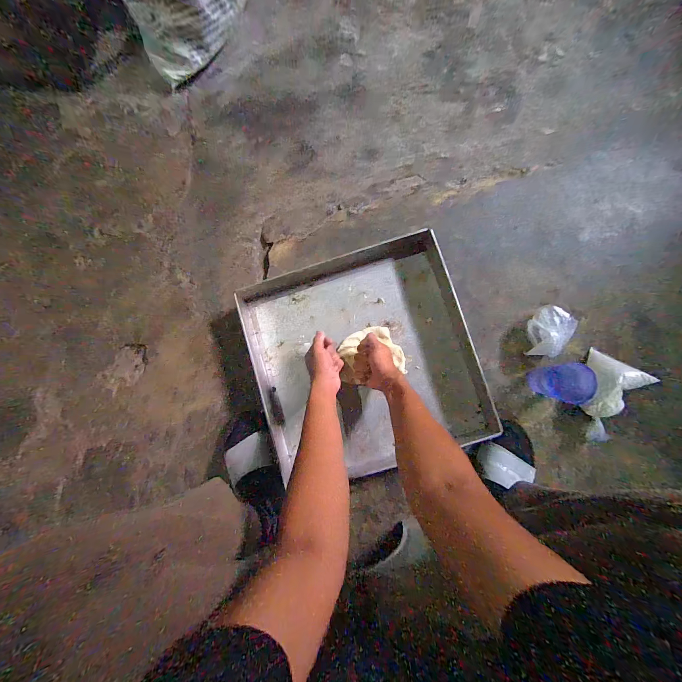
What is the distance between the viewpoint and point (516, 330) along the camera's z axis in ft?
2.08

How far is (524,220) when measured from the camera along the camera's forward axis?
0.66 meters

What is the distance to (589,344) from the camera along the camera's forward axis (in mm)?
632

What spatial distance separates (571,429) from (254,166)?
93.2cm

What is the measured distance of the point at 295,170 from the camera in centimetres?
70.5

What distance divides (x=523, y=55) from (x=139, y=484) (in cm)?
135.1

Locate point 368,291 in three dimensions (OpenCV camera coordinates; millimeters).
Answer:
(63, -116, 674)

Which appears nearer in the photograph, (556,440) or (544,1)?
(556,440)

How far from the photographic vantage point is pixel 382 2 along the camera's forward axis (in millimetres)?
730

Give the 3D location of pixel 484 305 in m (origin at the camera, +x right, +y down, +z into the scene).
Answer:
(0.319, -0.079, 0.648)

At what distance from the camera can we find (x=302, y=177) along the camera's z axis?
0.70 m

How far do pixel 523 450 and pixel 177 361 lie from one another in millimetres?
816

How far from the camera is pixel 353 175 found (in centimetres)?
69.7

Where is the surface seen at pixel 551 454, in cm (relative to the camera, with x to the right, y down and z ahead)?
(44.4, 23.9, 61.2)

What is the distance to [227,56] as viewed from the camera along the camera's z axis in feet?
2.37

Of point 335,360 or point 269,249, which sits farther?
point 269,249

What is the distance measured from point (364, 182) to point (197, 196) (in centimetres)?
41.1

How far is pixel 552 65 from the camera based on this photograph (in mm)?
679

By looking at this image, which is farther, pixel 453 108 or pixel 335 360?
pixel 453 108

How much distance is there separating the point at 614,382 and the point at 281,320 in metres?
0.70

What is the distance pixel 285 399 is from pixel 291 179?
526 millimetres
